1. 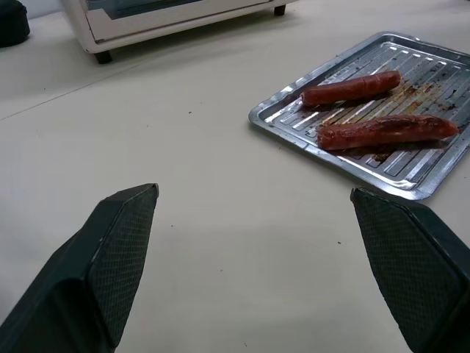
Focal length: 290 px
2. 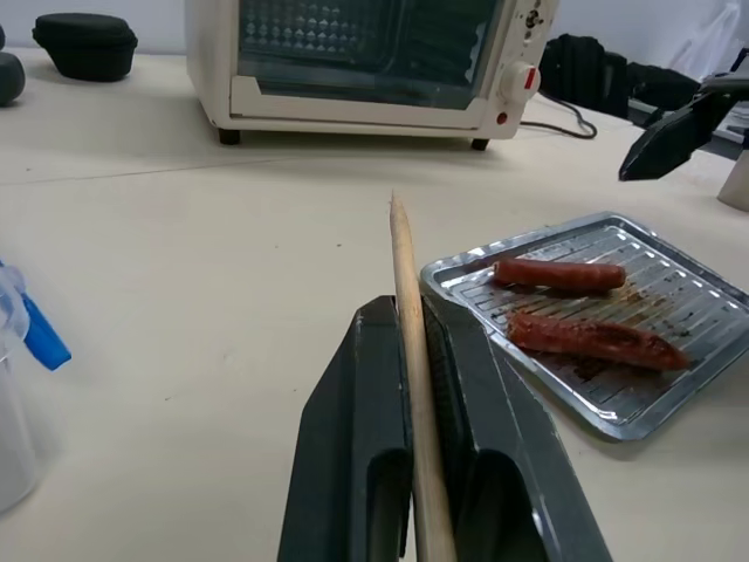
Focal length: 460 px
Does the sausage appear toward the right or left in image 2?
Right.
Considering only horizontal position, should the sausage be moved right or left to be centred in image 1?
Left.
